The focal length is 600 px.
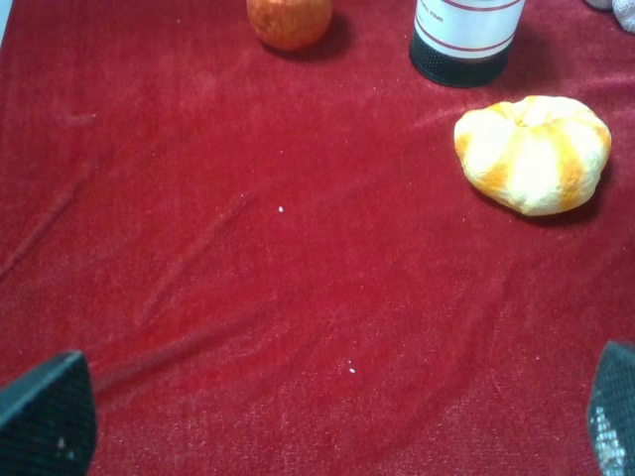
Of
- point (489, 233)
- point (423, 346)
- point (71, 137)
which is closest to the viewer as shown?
point (423, 346)

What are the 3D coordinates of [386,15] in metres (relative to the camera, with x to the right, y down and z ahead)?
(0.062, -0.195, 0.539)

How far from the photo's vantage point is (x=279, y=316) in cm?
39.1

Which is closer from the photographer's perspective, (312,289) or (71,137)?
(312,289)

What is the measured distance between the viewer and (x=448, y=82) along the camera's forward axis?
0.492 m

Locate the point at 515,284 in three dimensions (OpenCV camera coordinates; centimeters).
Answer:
(13.1, 3.2, 40.1)

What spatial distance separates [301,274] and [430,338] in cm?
9.4

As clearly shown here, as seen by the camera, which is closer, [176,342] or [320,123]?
[176,342]

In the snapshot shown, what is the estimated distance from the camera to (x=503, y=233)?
1.384 ft

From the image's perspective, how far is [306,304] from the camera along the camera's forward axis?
0.395 meters

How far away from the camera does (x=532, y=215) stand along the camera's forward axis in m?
0.420

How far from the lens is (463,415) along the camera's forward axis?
0.357 meters

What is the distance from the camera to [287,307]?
1.293 feet

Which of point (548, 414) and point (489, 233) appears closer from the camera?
point (548, 414)

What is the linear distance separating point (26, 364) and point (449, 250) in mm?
282

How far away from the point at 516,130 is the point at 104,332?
1.002 ft

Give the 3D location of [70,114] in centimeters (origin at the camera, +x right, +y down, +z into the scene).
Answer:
(-19.6, -9.6, 48.4)

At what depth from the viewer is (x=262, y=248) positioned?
1.370 ft

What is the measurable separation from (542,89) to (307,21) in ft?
0.649

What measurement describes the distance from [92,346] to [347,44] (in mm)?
320

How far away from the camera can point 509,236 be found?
0.421 meters

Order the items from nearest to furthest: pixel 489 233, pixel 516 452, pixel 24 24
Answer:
pixel 516 452 → pixel 489 233 → pixel 24 24

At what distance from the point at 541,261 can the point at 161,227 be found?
10.36 inches
